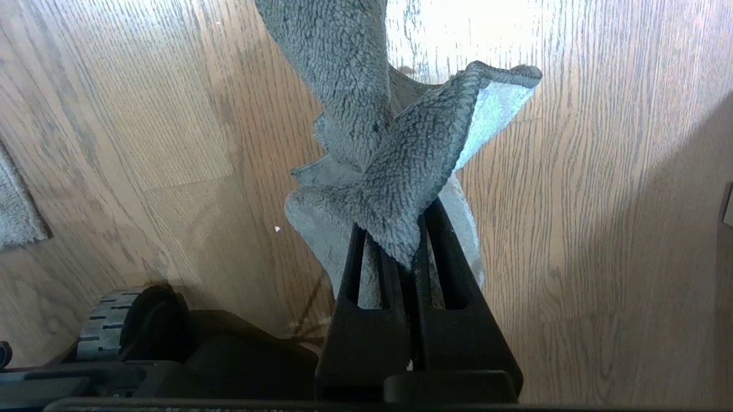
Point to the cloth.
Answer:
(395, 171)

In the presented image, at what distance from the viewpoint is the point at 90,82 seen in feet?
1.387

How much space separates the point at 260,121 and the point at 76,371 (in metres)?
0.319

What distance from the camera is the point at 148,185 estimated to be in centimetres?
47.1

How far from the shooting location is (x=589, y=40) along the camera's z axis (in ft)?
1.328

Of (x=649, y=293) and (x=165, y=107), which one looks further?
(x=649, y=293)

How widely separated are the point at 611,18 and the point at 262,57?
1.277 ft

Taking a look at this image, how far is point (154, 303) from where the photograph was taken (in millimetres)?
479

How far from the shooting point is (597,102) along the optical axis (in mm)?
429

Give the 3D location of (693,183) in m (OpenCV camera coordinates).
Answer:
(0.428, -0.022, 0.461)

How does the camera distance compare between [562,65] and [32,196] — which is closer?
[562,65]

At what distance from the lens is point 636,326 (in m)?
0.546

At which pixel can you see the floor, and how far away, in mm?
(602, 229), 489 mm

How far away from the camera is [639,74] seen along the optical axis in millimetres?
414

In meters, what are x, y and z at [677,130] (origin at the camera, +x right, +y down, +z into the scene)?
(0.385, -0.086, 0.436)

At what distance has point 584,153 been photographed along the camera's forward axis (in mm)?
452

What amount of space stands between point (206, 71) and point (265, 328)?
0.368 m

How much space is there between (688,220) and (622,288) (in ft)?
0.413

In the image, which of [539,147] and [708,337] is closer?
[539,147]
